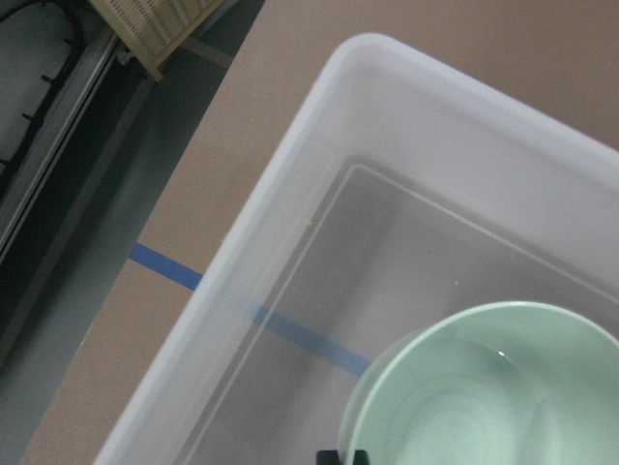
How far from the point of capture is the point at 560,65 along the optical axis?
0.250m

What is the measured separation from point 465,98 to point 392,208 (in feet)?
0.324

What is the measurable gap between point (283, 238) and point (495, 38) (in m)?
0.165

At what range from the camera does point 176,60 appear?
1.105 meters

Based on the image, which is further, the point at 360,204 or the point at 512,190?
the point at 360,204

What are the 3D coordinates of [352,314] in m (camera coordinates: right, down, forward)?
(0.023, 0.042, 0.240)

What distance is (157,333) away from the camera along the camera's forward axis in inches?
9.57

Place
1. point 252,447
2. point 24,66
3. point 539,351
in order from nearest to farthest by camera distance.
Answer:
point 539,351 → point 252,447 → point 24,66

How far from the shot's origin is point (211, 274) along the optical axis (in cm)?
14.4

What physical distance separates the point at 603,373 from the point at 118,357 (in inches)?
9.05

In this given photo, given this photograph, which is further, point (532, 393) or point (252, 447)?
point (252, 447)

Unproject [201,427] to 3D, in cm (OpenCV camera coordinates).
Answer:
(-5.7, 10.1, 23.7)

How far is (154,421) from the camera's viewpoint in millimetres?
164

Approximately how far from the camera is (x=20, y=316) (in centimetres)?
104.4

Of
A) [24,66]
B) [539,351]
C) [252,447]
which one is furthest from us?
[24,66]

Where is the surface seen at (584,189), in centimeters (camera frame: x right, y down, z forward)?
(10.2, -1.7, 16.6)

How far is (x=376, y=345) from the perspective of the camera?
23.7 centimetres

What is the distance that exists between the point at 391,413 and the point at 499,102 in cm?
14.5

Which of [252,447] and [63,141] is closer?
[252,447]

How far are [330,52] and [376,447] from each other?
0.208 meters

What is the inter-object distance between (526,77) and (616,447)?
0.613ft

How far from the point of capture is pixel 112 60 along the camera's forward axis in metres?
1.028

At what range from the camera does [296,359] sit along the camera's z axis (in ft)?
0.782
